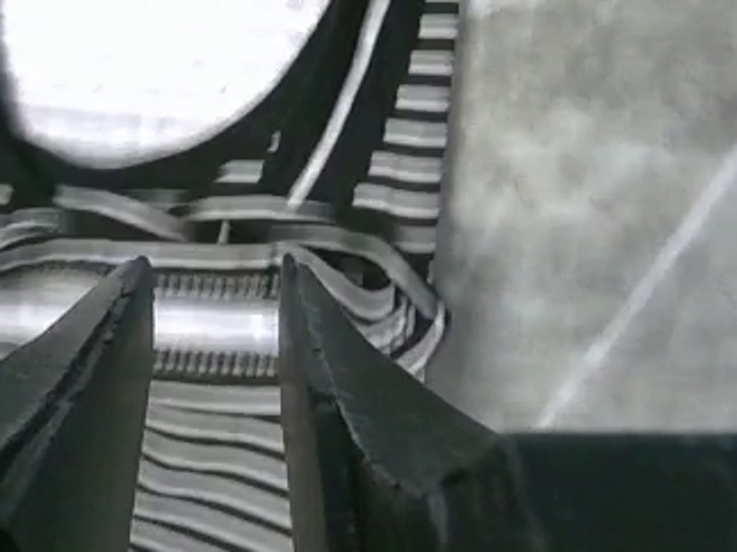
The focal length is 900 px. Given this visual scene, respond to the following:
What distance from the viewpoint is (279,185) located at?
0.262 metres

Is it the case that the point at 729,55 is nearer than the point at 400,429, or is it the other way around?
the point at 400,429

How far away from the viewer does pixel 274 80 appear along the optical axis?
0.254 m

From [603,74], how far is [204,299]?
0.132 meters

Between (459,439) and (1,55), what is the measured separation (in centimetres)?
24.2

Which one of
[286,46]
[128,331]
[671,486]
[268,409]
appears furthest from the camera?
[268,409]

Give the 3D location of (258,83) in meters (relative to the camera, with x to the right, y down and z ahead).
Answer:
(-0.032, -0.056, 0.256)

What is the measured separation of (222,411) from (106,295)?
16.6 centimetres

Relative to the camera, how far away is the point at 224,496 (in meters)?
0.294

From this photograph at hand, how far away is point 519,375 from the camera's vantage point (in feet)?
0.860

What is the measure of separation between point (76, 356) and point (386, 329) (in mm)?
161

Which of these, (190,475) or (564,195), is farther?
(190,475)

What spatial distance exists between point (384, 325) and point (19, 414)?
0.177 m

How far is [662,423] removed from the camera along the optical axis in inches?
10.13

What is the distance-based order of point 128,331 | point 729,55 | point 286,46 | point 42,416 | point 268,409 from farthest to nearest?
point 268,409 > point 286,46 > point 729,55 > point 128,331 > point 42,416

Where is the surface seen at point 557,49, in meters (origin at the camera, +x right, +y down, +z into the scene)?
(0.049, -0.059, 0.237)

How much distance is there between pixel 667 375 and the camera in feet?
0.832

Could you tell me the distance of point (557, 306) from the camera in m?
0.255

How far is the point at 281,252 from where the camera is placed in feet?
0.872

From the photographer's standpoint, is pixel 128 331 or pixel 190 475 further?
pixel 190 475

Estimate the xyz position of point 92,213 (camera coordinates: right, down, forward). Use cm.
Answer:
(-8.8, -2.0, 27.7)

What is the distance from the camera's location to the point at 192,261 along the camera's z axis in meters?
0.274

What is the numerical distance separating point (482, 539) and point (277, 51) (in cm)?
22.8
